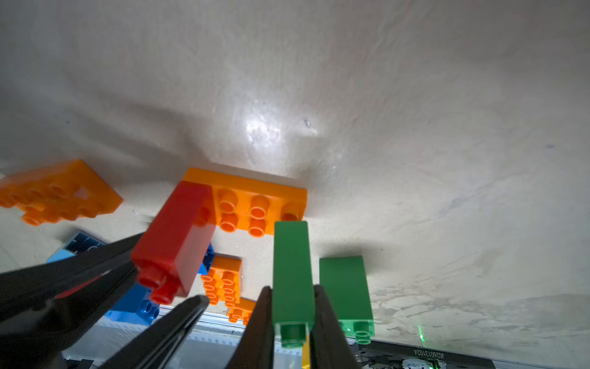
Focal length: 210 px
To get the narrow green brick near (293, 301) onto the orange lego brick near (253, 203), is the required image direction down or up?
up
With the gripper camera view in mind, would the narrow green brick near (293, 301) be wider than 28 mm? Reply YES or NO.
NO
